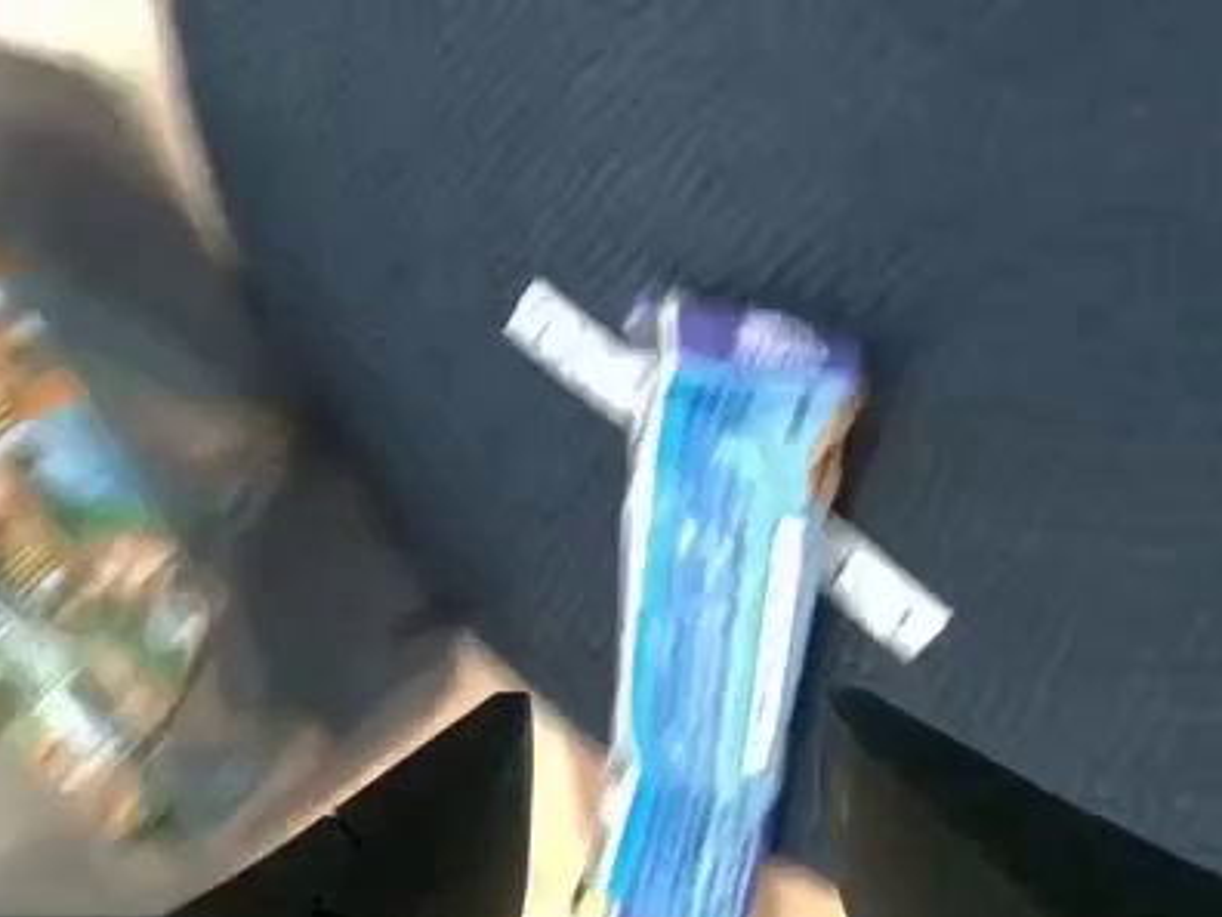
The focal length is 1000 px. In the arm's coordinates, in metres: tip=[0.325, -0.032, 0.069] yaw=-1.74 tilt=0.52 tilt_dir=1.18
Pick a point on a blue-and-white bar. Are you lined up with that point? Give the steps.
Blue-and-white bar: at (720, 603)
Where the gripper would land: (861, 584)
Error right in the picture ≈ -0.019 m
Error up in the picture ≈ -0.001 m
Picture right, in the arm's axes = (cos(yaw), sin(yaw)) = (cos(-1.74), sin(-1.74)) = (-0.168, -0.986)
Picture up, in the arm's axes = (-sin(yaw), cos(yaw)) = (0.986, -0.168)
Move = error right · picture right + error up · picture up = -0.019 · (-0.168, -0.986) + (-0.001) · (0.986, -0.168) = (0.002, 0.019) m
Target = tip + move = (0.325, -0.032) + (0.002, 0.019) = (0.327, -0.013) m
Distance to move = √(0.002² + 0.019²) = 0.019 m
Lined up (within 0.02 m)? 0.019 < 0.02, so yes
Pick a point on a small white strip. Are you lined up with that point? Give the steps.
Small white strip: at (578, 344)
Where the gripper would land: (861, 584)
Error right in the picture ≈ -0.056 m
Error up in the picture ≈ 0.041 m
Picture right, in the arm's axes = (cos(yaw), sin(yaw)) = (cos(-1.74), sin(-1.74)) = (-0.168, -0.986)
Picture up, in the arm's axes = (-sin(yaw), cos(yaw)) = (0.986, -0.168)
Move = error right · picture right + error up · picture up = -0.056 · (-0.168, -0.986) + 0.041 · (0.986, -0.168) = (0.050, 0.048) m
Target = tip + move = (0.325, -0.032) + (0.050, 0.048) = (0.375, 0.016) m
Distance to move = √(0.050² + 0.048²) = 0.069 m
Lined up (within 0.02 m)? 0.069 ≥ 0.02, so no
